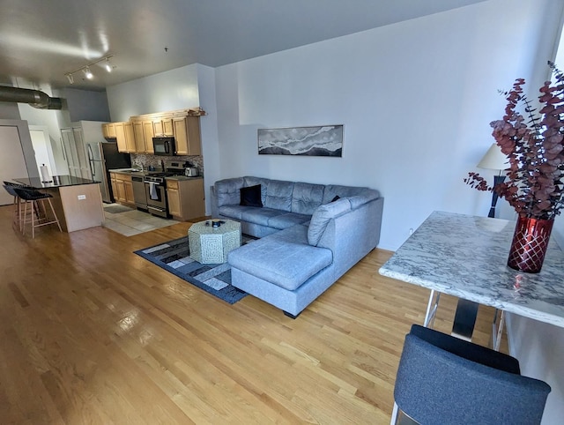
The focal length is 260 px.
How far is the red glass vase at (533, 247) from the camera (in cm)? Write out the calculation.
Edges: (535, 218), (523, 272)
Actual size ≈ 22.5 cm
Apparent size = sqrt((535 - 523)^2 + (272 - 218)^2) = 55 px
Depth = focal length * actual size / apparent size = 260 * 22.5 / 55 = 106.4 cm
